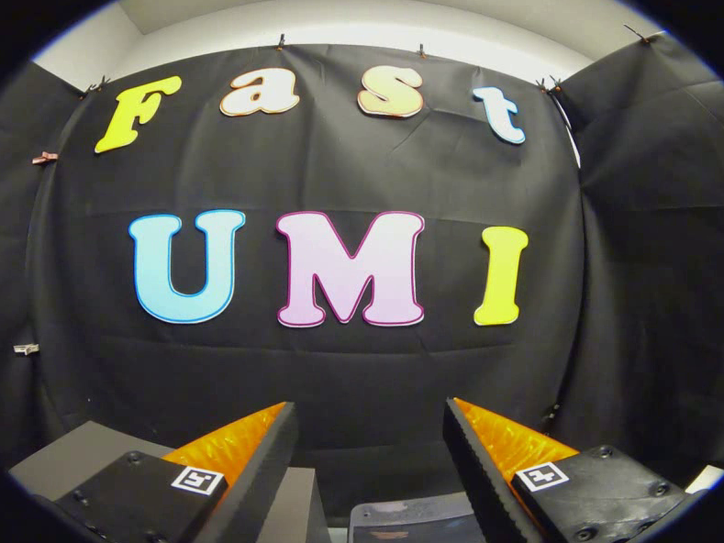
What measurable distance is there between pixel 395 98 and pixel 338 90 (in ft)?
0.227

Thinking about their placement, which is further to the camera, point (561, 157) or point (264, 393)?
point (561, 157)

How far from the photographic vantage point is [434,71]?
30.6cm

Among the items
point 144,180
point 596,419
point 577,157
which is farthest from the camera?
point 577,157

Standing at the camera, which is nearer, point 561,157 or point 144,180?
point 144,180

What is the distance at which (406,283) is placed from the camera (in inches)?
11.38

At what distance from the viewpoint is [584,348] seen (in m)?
0.354

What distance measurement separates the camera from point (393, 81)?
290 millimetres

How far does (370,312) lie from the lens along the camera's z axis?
11.09 inches

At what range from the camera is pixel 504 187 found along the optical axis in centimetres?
32.7

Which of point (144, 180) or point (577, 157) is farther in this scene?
point (577, 157)

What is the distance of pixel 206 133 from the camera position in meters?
0.240

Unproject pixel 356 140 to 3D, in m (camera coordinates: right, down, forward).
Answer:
(-0.007, -0.155, 0.277)

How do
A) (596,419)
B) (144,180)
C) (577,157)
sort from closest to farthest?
(144,180)
(596,419)
(577,157)

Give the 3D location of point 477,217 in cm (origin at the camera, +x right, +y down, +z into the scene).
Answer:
(13.1, -7.1, 31.4)

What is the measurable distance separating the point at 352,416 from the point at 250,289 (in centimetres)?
19.0

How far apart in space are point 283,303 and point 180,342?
11.6 centimetres

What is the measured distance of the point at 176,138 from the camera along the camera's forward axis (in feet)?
0.759

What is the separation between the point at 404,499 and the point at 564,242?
508 mm

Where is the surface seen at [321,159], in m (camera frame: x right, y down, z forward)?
(-0.040, -0.126, 0.268)

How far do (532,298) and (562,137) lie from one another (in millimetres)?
324

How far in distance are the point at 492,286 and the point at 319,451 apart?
0.995 feet

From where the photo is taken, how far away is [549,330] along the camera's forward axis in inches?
13.74
